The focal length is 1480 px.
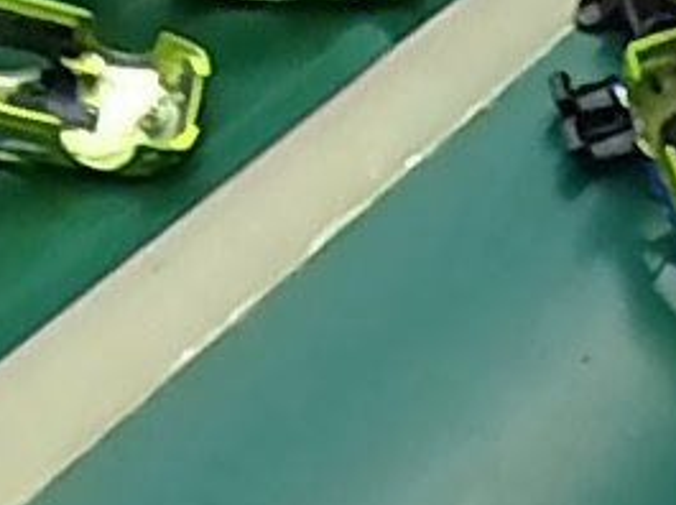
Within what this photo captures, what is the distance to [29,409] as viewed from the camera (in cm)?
41.4

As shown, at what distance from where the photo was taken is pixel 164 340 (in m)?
0.431

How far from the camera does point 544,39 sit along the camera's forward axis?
1.705 feet

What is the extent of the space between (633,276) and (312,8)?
0.520 ft

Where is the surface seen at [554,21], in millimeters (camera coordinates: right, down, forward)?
(77, -83, 522)

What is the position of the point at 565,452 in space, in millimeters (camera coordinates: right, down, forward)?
(63, 55, 405)

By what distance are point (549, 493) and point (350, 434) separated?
0.185 ft

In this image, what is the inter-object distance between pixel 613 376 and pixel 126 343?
141 mm

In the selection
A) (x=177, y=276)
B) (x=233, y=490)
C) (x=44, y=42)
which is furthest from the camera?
(x=44, y=42)

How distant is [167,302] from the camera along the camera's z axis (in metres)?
0.438

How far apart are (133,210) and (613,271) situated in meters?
0.155

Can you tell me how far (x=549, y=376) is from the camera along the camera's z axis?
42.1 cm

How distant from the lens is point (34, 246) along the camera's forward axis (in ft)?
1.560

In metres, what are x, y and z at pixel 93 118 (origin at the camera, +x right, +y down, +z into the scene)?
(-0.082, -0.045, 0.500)

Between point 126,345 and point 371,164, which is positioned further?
point 371,164

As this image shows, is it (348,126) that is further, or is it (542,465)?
(348,126)

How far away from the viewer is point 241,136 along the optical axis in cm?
50.4

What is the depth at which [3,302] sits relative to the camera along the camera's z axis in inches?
18.21

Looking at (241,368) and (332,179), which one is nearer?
(241,368)

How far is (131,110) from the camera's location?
50.4cm

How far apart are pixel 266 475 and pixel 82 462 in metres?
0.051

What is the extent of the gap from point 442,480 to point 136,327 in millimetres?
102

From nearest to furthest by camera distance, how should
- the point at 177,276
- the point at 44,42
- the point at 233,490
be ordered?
the point at 233,490 → the point at 177,276 → the point at 44,42
